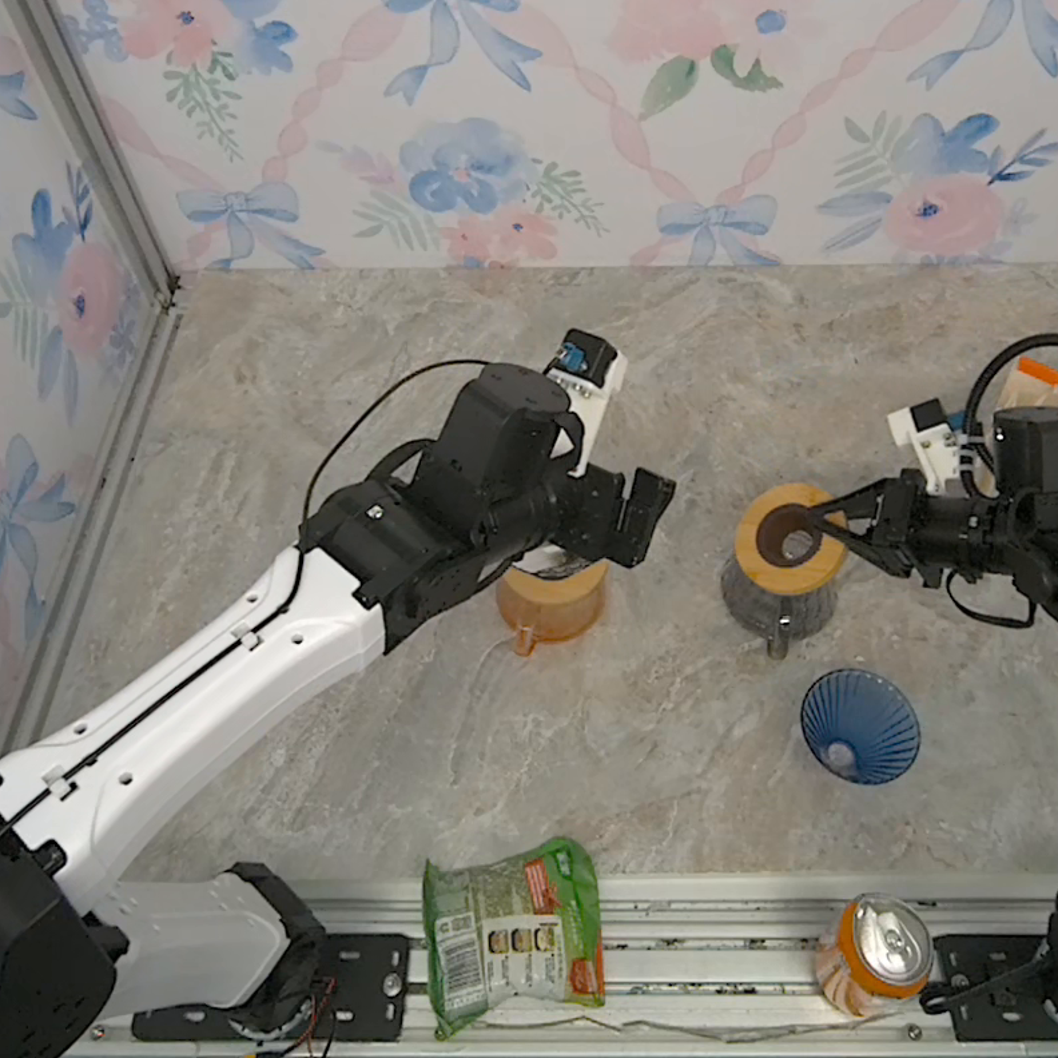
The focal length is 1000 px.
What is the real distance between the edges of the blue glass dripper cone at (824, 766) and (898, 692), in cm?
9.9
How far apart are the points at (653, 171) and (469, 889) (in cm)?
76.2
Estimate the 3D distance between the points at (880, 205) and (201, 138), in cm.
78.8
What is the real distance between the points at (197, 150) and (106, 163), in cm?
9.6
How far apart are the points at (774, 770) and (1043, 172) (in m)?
0.744
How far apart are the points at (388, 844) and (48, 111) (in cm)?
79.4
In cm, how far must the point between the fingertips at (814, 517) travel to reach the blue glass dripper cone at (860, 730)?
18.2
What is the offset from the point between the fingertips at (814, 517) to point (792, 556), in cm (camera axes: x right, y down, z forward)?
-2.0, 3.2, -0.7
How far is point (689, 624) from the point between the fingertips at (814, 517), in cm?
17.2
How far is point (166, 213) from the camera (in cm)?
118.5
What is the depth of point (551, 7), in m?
0.994
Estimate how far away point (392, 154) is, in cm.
112.8
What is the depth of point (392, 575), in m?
0.517
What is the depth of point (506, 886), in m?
0.780
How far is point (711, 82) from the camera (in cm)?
106.0
